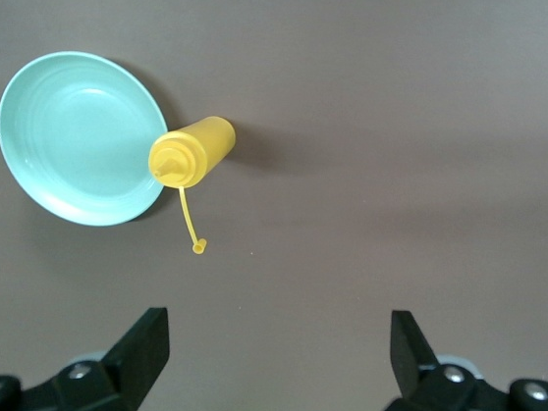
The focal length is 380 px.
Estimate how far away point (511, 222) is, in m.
0.454
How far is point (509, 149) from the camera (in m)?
0.430
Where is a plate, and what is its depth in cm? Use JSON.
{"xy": [80, 122], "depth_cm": 44.1}
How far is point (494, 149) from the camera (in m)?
0.431
